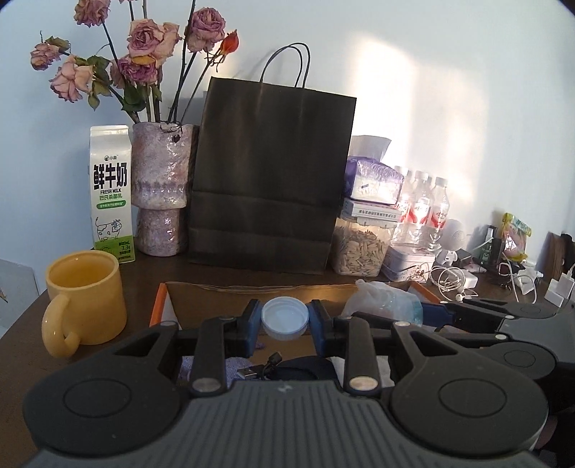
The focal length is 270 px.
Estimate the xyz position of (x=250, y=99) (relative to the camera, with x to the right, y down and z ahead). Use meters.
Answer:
(-0.059, -0.234, 0.402)

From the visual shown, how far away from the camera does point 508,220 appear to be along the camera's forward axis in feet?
2.062

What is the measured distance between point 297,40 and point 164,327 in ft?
1.892

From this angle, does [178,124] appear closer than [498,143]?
Yes

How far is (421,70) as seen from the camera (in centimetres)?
49.1

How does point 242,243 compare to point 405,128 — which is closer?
point 242,243

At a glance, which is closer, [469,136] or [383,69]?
[383,69]

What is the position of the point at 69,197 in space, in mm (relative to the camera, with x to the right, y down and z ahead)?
(-530, -105, 493)

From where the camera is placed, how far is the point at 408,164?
1.872ft

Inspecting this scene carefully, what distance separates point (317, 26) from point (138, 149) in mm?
442

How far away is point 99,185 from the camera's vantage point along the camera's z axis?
0.339 metres

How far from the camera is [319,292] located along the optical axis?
0.312 meters

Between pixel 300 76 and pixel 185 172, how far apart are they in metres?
0.301

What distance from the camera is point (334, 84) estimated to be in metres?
0.490

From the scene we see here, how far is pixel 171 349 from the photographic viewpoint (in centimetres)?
7.9

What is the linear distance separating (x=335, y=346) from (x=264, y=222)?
37.8cm

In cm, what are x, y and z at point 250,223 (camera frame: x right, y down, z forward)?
(-6.1, -2.9, 46.2)

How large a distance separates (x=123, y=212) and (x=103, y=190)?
0.052 m

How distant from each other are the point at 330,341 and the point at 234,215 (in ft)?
1.251

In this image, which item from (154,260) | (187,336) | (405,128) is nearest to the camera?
(187,336)

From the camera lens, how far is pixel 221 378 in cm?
6.1

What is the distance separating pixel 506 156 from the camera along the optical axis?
0.595 meters

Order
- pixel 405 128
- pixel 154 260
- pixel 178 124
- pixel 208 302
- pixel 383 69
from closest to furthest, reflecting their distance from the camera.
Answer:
1. pixel 208 302
2. pixel 178 124
3. pixel 154 260
4. pixel 383 69
5. pixel 405 128
